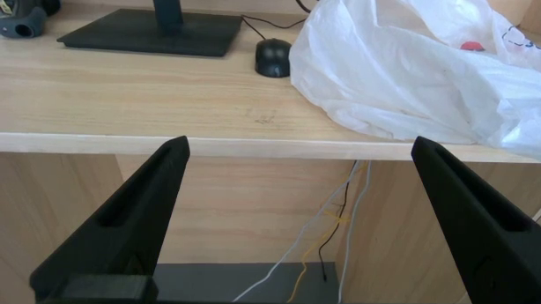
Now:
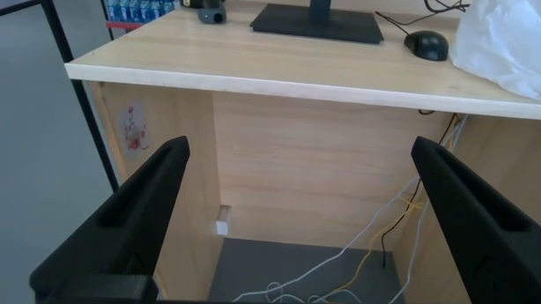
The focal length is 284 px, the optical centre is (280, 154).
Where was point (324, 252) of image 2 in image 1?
[260, 268]
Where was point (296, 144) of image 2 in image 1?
[207, 161]
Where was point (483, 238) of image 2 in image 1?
on the gripper
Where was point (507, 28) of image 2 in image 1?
[326, 40]
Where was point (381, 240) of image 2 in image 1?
[318, 252]
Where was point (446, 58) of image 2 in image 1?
[288, 74]
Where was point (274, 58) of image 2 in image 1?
[46, 88]
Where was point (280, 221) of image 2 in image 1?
[210, 240]
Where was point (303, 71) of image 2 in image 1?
[62, 108]
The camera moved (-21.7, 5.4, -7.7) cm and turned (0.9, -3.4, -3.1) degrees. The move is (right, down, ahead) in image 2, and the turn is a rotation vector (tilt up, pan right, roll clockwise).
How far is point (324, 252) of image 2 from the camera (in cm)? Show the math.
In image 1: (260, 268)
Lens distortion: small
Without the rotation = (260, 268) rotated by (-0.9, 3.4, 3.1) degrees = (271, 272)
Disparity in x = 271 - 324 = -53 px
Pixels from centre = 271 - 280 = -9 px
Depth = (focal length * move right - pixels from centre * move ahead) / disparity = (284 * (-21.7) - (-9) * (-7.7)) / (-53) = (-6162.8 - 69.3) / (-53) = -6232.1 / (-53) = 117.6 cm
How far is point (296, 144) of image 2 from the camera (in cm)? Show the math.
In image 1: (207, 161)
Lens distortion: small
Without the rotation = (207, 161) rotated by (-0.9, 3.4, 3.1) degrees = (224, 162)
Disparity in x = 224 - 296 = -72 px
Pixels from centre = 224 - 280 = -56 px
Depth = (focal length * move right - pixels from centre * move ahead) / disparity = (284 * (-21.7) - (-56) * (-7.7)) / (-72) = (-6162.8 - 431.2) / (-72) = -6594 / (-72) = 91.6 cm
